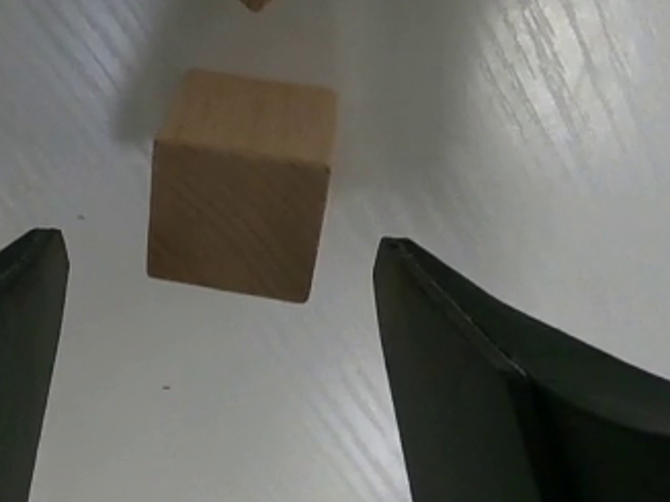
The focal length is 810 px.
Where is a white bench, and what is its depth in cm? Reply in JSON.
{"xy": [621, 50], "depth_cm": 14.4}
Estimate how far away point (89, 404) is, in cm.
20.6
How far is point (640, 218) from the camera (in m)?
0.159
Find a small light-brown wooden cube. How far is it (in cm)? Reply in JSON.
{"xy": [238, 185], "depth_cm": 13.6}
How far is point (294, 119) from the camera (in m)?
0.143
